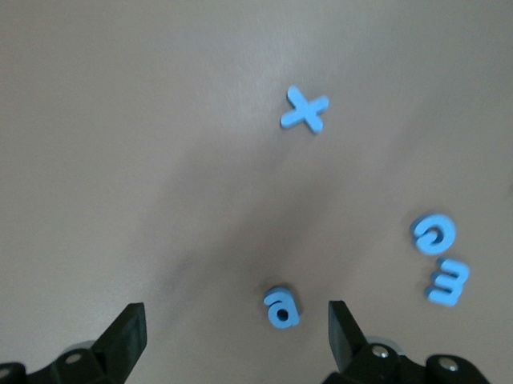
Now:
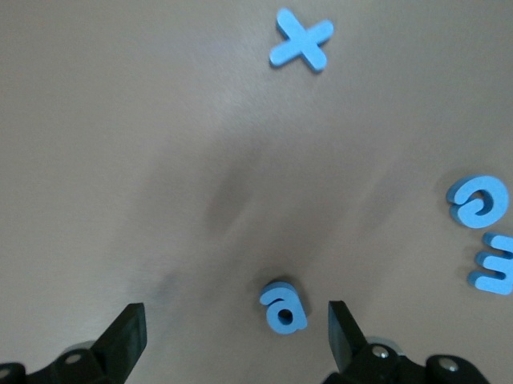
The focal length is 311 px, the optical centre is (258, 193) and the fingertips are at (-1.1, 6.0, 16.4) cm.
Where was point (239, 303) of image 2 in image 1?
[247, 302]
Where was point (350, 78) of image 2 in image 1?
[340, 138]
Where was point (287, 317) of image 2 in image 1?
[284, 315]
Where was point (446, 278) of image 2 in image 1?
[407, 291]
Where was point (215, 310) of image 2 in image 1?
[228, 306]
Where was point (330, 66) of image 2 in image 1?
[325, 129]
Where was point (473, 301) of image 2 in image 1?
[427, 310]
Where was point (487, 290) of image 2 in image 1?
[438, 302]
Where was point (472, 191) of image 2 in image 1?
[428, 226]
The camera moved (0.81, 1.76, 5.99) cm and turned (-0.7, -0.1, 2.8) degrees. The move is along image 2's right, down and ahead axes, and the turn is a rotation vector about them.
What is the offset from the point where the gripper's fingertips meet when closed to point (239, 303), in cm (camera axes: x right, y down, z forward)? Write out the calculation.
Same point in image 1: (247, 302)
Lens distortion: small
Corrected for the turn = (247, 302) rotated by (0.7, 0.1, -2.8) degrees = (253, 298)
Parallax in x = 253 - 239 = 14 px
Pixels from centre = 253 - 258 = -5 px
Depth = (focal length * move right - pixels from centre * move ahead) / parallax = (311 * 0.81 - (-5) * 5.99) / 14 = (251.91 - (-29.95)) / 14 = 281.86 / 14 = 20.1 cm
Right of the camera = (x - centre x) * depth / focal length = (239 - 258) * 20.1 / 311 = -1.2 cm
Down from the camera = (y - centre y) * depth / focal length = (303 - 193) * 20.1 / 311 = 7.1 cm
From the fingertips = (right, down, depth) - fingertips = (-1.2, 7.1, 20.1) - (-1.1, 6.0, 16.4) = (-0.1, 1.1, 3.7) cm
Between the fingers? no
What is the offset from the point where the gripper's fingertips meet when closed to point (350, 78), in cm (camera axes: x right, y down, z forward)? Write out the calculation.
Same point in image 1: (340, 138)
Lens distortion: small
Corrected for the turn = (340, 138) rotated by (0.7, 0.1, -2.8) degrees = (338, 130)
Parallax in y = 130 - 78 = 52 px
Pixels from centre = 130 - 193 = -63 px
Depth = (focal length * move down - pixels from centre * move ahead) / parallax = (311 * 1.76 - (-63) * 5.99) / 52 = (547.36 - (-377.37)) / 52 = 924.73 / 52 = 17.8 cm
Right of the camera = (x - centre x) * depth / focal length = (350 - 258) * 17.8 / 311 = 5.3 cm
Down from the camera = (y - centre y) * depth / focal length = (78 - 193) * 17.8 / 311 = -6.6 cm
From the fingertips = (right, down, depth) - fingertips = (5.3, -6.6, 17.8) - (-1.1, 6.0, 16.4) = (6.4, -12.6, 1.4) cm
Between the fingers? no
